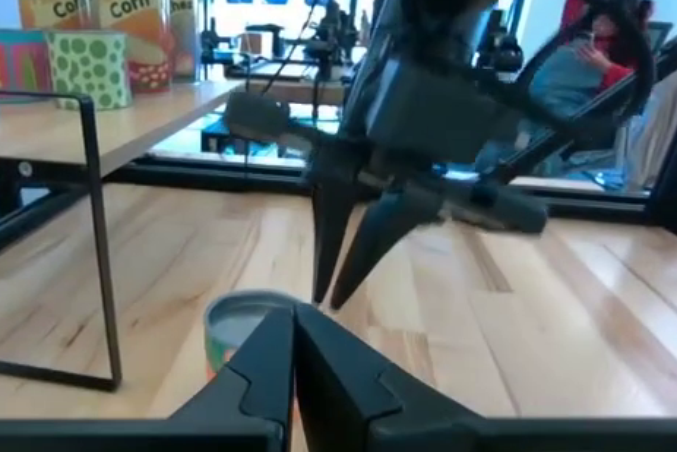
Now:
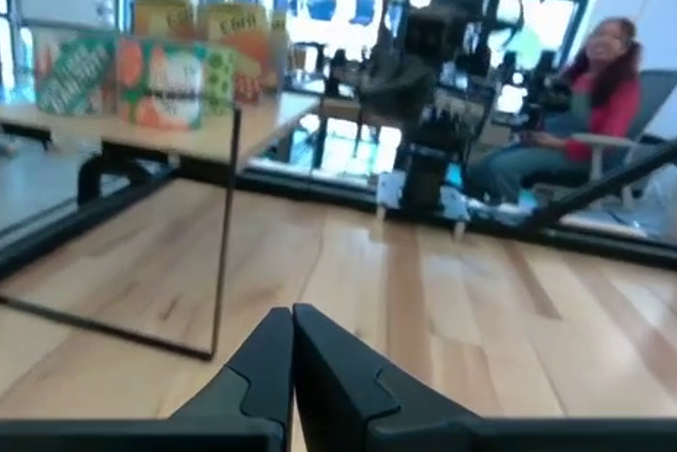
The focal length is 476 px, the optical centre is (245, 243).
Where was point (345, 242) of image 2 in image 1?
[283, 232]
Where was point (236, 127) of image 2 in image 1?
[86, 122]
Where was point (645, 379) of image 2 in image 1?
[600, 350]
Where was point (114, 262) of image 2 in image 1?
[21, 285]
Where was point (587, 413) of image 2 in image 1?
[537, 398]
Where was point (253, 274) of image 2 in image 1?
[178, 280]
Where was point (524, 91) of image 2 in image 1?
[479, 54]
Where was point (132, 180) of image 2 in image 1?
[52, 189]
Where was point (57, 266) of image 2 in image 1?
out of view
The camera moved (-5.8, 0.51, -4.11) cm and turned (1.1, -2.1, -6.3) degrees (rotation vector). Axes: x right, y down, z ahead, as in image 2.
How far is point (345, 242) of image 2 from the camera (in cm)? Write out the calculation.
Match in image 1: (283, 232)
Lens distortion: small
Without the rotation = (283, 232) rotated by (-1.1, 2.1, 6.3) degrees = (301, 246)
Parallax in x = 301 - 345 = -44 px
Pixels from centre = 301 - 245 = 56 px
Depth = (focal length * move right - pixels from centre * move ahead) / parallax = (476 * (-5.8) - 56 * (-4.11)) / (-44) = (-2760.8 - (-230.16)) / (-44) = -2530.64 / (-44) = 57.5 cm
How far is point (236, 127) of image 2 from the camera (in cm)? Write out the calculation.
Match in image 1: (86, 122)
Lens distortion: small
Without the rotation = (86, 122) rotated by (-1.1, 2.1, 6.3) degrees = (119, 117)
Parallax in x = 119 - 236 = -117 px
Pixels from centre = 119 - 245 = -126 px
Depth = (focal length * move right - pixels from centre * move ahead) / parallax = (476 * (-5.8) - (-126) * (-4.11)) / (-117) = (-2760.8 - 517.86) / (-117) = -3278.66 / (-117) = 28.0 cm
